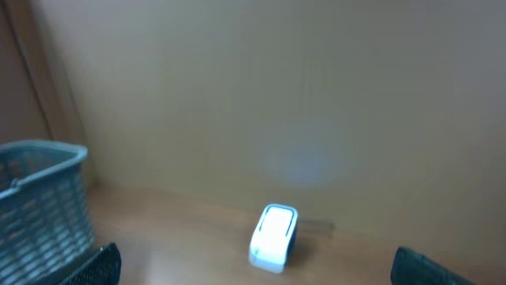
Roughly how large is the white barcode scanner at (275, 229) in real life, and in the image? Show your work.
Real span ≈ 16.7 cm
Edge pixels: (261, 267), (286, 205)
Apparent span = sqrt((286 - 261)^2 + (267 - 205)^2) = 67 px
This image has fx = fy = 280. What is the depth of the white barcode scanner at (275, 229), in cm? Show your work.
Distance from the camera = focal length * real span / apparent span = 280 * 16.7 / 67 = 69.8 cm
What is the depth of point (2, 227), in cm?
50.6
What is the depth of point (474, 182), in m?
0.582
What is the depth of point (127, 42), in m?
0.786
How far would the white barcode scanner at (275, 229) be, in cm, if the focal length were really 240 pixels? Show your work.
Distance from the camera = focal length * real span / apparent span = 240 * 16.7 / 67 = 59.8 cm
